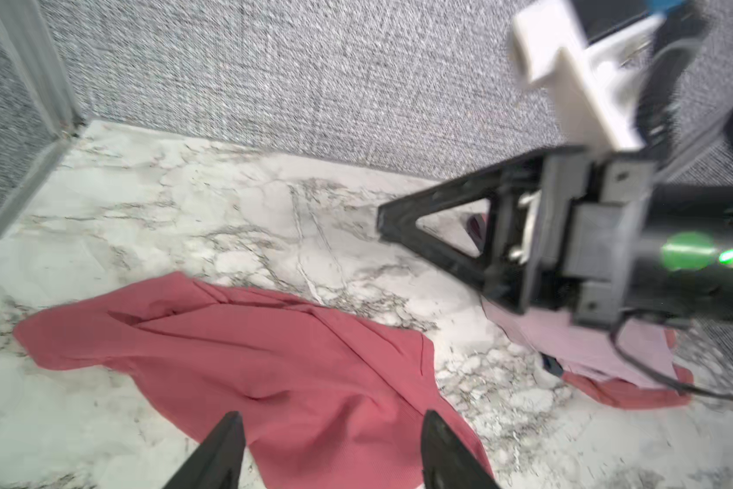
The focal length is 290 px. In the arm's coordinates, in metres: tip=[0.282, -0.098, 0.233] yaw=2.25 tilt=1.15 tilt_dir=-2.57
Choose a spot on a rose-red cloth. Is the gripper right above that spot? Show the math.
Rose-red cloth: at (324, 377)
Spot straight below the gripper: (269, 480)
Offset right in the image ≈ 0.044 m
Offset up in the image ≈ 0.076 m
Image right, in the arm's axes = (cos(yaw), sin(yaw)) = (cos(2.25), sin(2.25)) = (-0.628, 0.778)
Image up, in the arm's axes = (-sin(yaw), cos(yaw)) = (-0.778, -0.628)
Move = offset right · image right + offset up · image up = 0.044 · (-0.628, 0.778) + 0.076 · (-0.778, -0.628) = (-0.087, -0.013) m
New position = tip + move = (0.282, -0.098) + (-0.087, -0.013) = (0.195, -0.111) m
Length of the move = √((-0.087)² + (-0.013)²) = 0.088 m
Lined up (within 0.02 m)? 0.088 ≥ 0.02, so no
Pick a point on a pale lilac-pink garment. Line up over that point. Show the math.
Pale lilac-pink garment: at (543, 330)
Spot straight below the gripper: (269, 480)
Offset right in the image ≈ 0.347 m
Offset up in the image ≈ 0.154 m
Image right, in the arm's axes = (cos(yaw), sin(yaw)) = (cos(2.25), sin(2.25)) = (-0.628, 0.778)
Image up, in the arm's axes = (-sin(yaw), cos(yaw)) = (-0.778, -0.628)
Move = offset right · image right + offset up · image up = 0.347 · (-0.628, 0.778) + 0.154 · (-0.778, -0.628) = (-0.338, 0.173) m
New position = tip + move = (0.282, -0.098) + (-0.338, 0.173) = (-0.056, 0.075) m
Length of the move = √((-0.338)² + 0.173²) = 0.380 m
Already lined up (within 0.02 m)? 0.380 ≥ 0.02, so no
